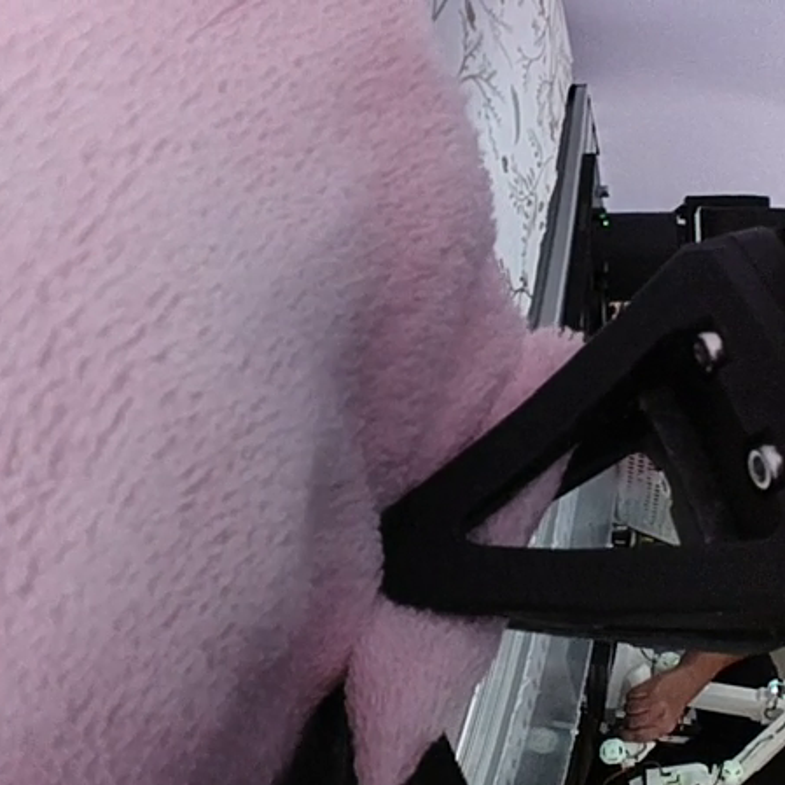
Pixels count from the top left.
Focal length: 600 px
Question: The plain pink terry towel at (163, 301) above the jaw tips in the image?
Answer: Yes.

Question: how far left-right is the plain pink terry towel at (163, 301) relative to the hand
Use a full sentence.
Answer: The TCP must translate sideways to align with the plain pink terry towel at (163, 301), by 0.9 inches left.

